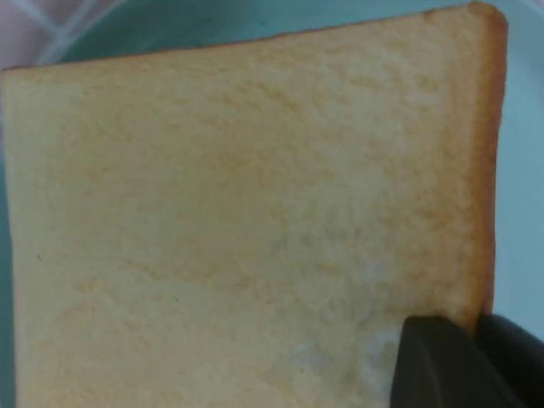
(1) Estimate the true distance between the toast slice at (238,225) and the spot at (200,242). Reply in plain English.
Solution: I get 0.008m.
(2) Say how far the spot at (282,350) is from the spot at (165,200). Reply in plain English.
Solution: 0.034m or so.
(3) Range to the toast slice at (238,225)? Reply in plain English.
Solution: Looks like 0.116m.
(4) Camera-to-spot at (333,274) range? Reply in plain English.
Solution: 0.112m or so.
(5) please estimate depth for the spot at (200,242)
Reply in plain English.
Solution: The camera is 0.118m from the spot at (200,242).
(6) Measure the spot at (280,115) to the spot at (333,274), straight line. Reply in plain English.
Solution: Looks like 0.028m.
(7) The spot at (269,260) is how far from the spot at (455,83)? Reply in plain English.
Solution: roughly 0.041m
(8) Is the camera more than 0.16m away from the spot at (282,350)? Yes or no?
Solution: no
